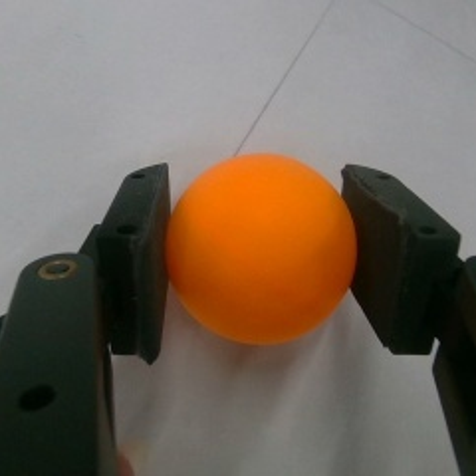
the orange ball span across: 34 mm
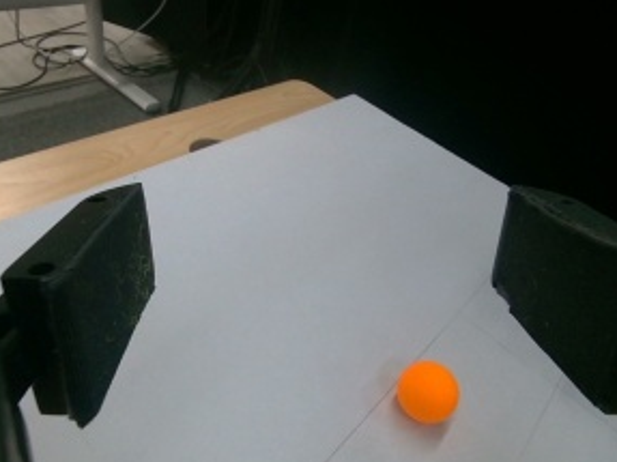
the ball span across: 40 mm
